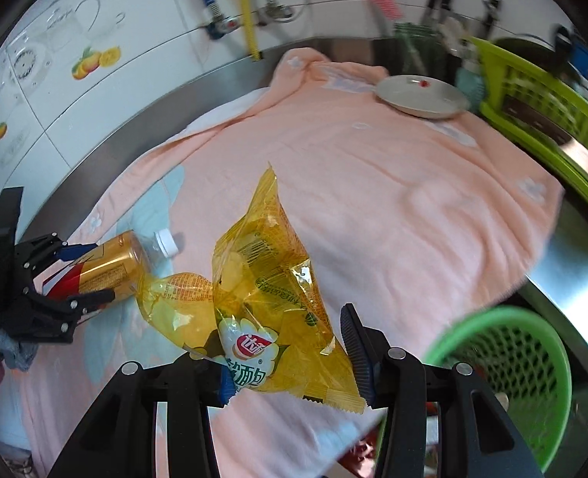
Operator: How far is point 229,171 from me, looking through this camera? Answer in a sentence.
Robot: I'd estimate 32 cm.
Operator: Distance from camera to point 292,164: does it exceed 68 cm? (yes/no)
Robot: no
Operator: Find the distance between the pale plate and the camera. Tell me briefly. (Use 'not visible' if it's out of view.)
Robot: Maybe 35 cm.
